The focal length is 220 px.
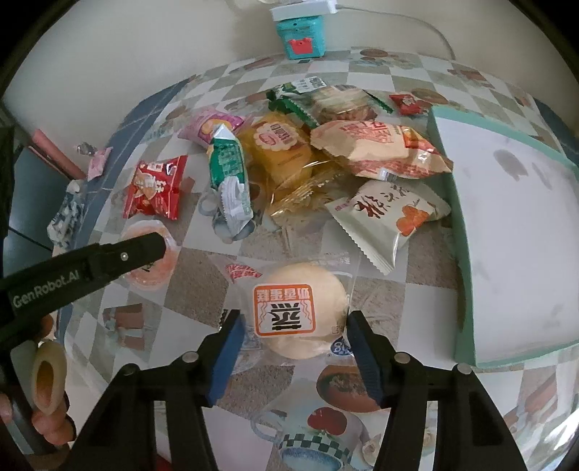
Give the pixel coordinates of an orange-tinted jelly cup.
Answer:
[152, 268]

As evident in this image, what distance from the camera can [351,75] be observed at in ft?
0.779

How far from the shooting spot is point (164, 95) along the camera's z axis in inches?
15.77

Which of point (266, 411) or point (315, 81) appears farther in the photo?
point (315, 81)

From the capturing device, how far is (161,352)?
0.163 metres

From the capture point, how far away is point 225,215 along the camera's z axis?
16.0cm

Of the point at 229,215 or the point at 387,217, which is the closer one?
the point at 387,217

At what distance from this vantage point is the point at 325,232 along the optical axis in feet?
0.548

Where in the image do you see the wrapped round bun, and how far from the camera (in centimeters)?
(297, 309), 10.3 centimeters

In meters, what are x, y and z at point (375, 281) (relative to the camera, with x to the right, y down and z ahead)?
(0.057, 0.018, 0.146)

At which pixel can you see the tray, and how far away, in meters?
(460,308), 0.124 meters

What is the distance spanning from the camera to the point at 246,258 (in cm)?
17.6

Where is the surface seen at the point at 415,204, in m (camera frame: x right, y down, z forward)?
(0.086, -0.035, 0.136)

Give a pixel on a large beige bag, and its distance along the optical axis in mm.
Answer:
(376,148), 121 mm

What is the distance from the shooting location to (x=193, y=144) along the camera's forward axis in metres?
0.253

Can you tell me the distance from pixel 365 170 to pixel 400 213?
38 mm

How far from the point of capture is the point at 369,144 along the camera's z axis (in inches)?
4.68

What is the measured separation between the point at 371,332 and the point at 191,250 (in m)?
0.168

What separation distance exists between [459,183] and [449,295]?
101mm

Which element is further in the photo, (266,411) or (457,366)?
(266,411)
